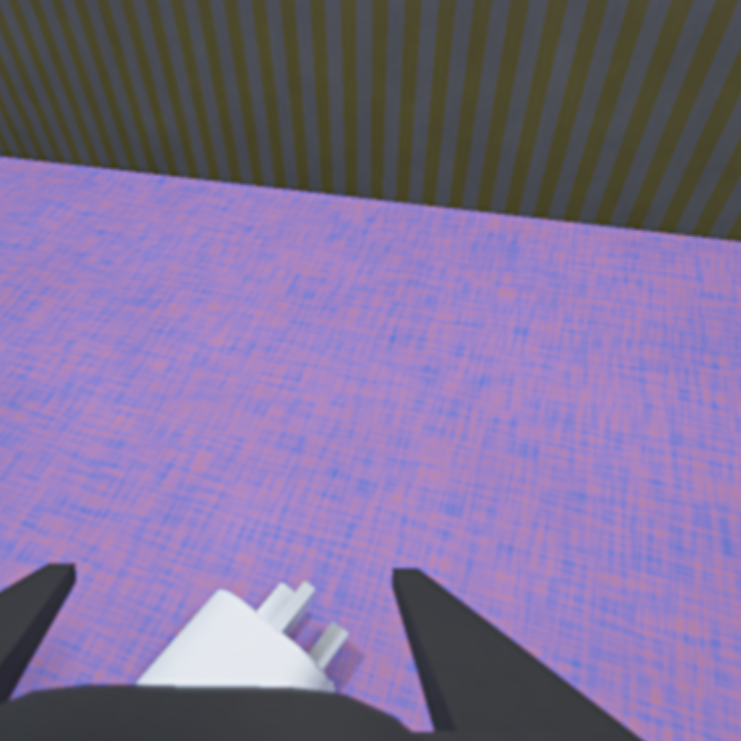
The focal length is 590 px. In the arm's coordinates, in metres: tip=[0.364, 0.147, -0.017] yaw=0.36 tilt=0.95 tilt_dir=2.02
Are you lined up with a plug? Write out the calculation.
Plug: pixel (249, 645)
Spot straight below the gripper: (259, 631)
Gap right in the picture ≈ -0.003 m
Gap up in the picture ≈ -0.004 m
Picture right, in the arm's axes = (cos(yaw), sin(yaw)) = (cos(0.36), sin(0.36)) = (0.936, 0.352)
Picture up, in the arm's axes = (-sin(yaw), cos(yaw)) = (-0.352, 0.936)
Move = gap right × picture right + gap up × picture up = -0.003 × (0.936, 0.352) + (-0.004) × (-0.352, 0.936) = (-0.001, -0.005) m
Goal = tip + move = (0.364, 0.147) + (-0.001, -0.005) = (0.363, 0.142) m
Distance to move = √((-0.001)² + (-0.005)²) = 0.005 m
Lined up (within 0.02 m)? 0.005 < 0.02, so yes
